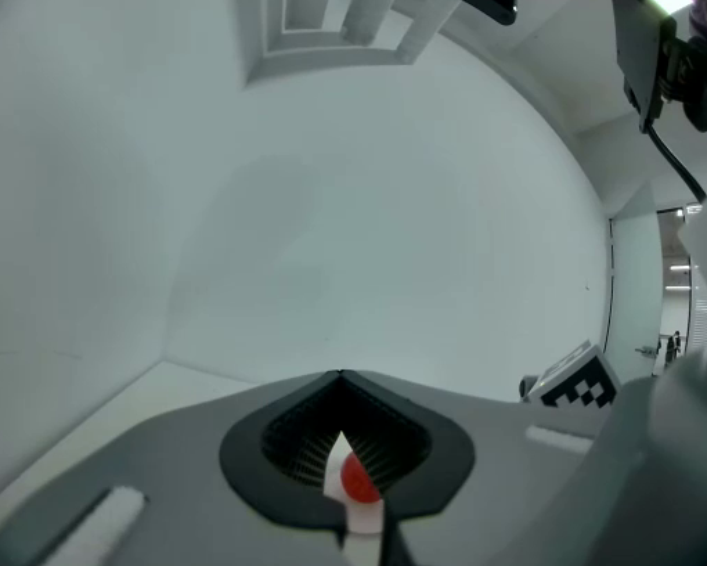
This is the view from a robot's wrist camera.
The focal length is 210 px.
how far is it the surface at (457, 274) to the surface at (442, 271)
My estimate is 2.6 inches.
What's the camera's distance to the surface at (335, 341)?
Its depth is about 20.8 inches.
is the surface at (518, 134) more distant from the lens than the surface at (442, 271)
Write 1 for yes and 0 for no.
1
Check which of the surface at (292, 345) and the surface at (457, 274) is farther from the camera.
The surface at (457, 274) is the farther one.
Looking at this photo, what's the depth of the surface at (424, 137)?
Looks like 23.8 inches.
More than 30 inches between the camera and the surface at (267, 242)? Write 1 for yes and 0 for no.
0
